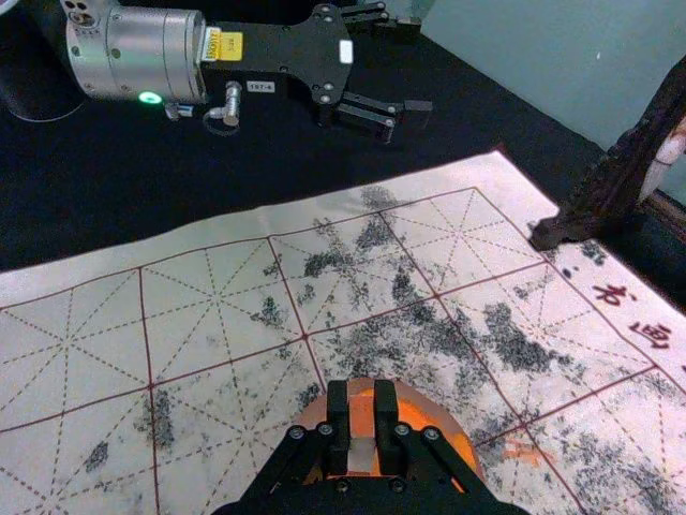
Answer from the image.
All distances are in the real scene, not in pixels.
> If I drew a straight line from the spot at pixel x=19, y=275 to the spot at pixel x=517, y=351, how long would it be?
35.8 cm or so.
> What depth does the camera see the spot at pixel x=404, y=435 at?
Roughly 14.4 cm from the viewpoint.
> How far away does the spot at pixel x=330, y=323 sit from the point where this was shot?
The camera is 28.4 cm from the spot at pixel x=330, y=323.
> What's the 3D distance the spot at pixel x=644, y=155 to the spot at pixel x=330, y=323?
Just about 23.3 cm.
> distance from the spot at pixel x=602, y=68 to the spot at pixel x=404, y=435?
~43.0 cm
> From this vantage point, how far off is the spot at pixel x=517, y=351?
Around 26.9 cm.
